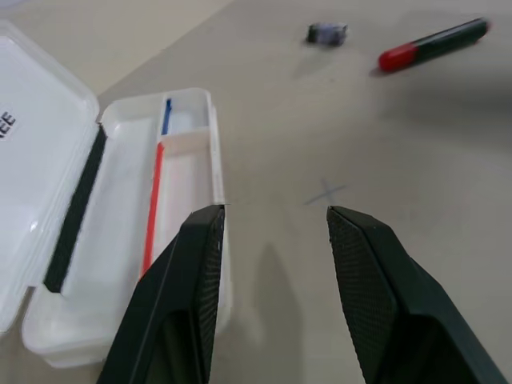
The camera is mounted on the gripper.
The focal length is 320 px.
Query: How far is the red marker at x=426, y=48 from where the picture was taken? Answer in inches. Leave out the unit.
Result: 11.0
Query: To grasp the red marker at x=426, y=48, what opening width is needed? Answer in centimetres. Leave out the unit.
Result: 1.9
